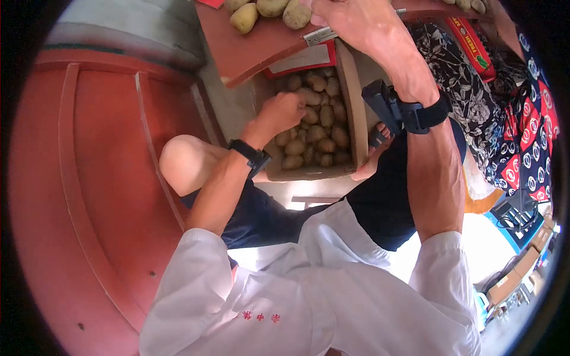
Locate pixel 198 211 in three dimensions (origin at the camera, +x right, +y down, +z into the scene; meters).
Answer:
(-0.159, 0.058, 0.301)

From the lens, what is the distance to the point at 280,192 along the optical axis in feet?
2.58

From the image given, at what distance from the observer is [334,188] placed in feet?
2.42

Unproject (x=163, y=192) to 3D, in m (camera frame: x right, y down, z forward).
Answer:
(-0.357, 0.035, 0.447)

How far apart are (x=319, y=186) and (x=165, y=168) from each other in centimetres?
58.9

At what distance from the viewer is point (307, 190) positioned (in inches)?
30.32

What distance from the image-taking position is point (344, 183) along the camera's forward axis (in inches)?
28.69

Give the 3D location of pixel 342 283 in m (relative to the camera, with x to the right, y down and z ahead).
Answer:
(0.087, 0.159, 0.239)

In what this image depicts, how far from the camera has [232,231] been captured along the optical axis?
39.7 centimetres

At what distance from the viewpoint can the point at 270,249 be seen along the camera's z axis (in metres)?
0.38

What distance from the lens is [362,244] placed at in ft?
1.18

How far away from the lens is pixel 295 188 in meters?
0.78

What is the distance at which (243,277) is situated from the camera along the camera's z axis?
299 millimetres
